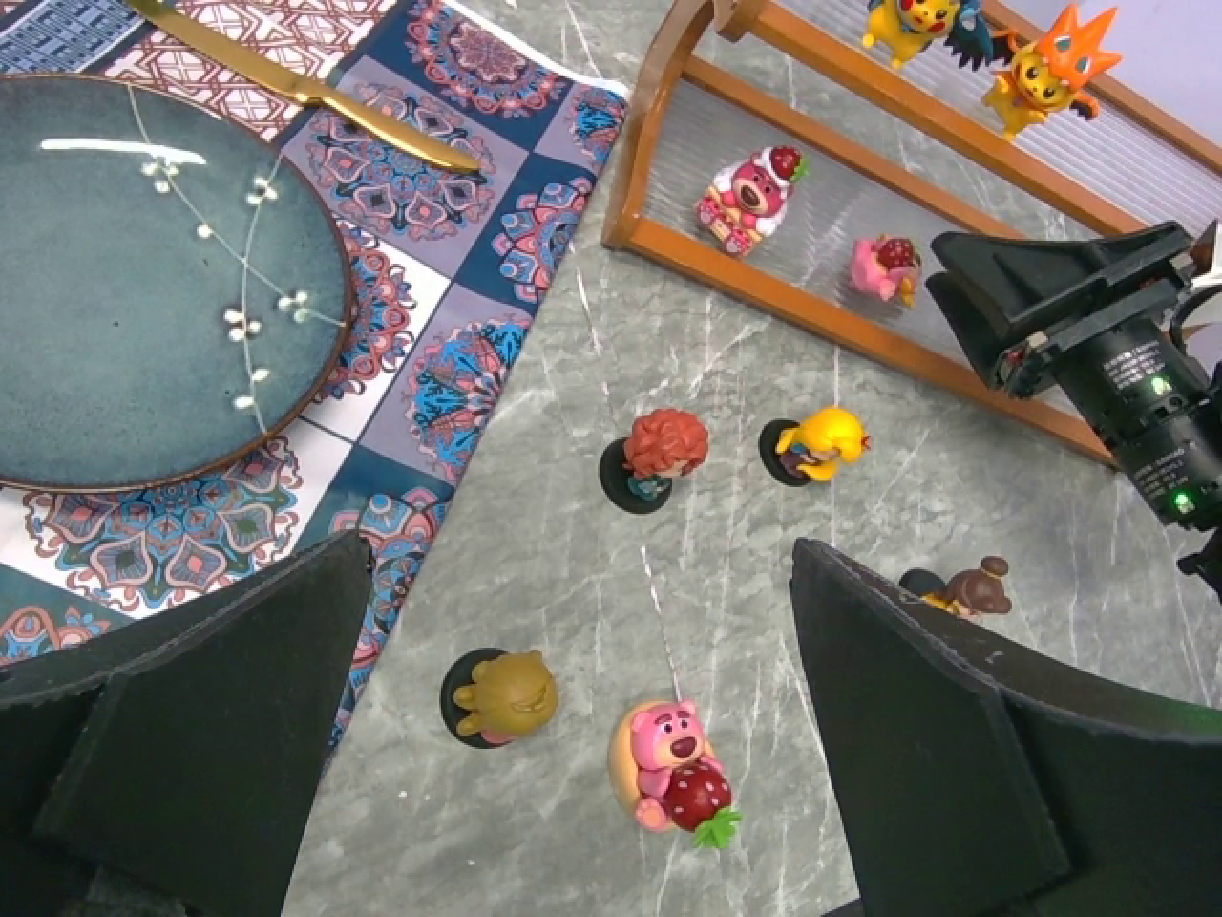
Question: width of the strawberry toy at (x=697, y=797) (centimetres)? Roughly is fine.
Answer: 4 cm

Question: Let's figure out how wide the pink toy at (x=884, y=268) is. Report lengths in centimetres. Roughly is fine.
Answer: 5 cm

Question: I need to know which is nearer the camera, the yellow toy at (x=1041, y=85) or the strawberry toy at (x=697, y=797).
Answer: The strawberry toy

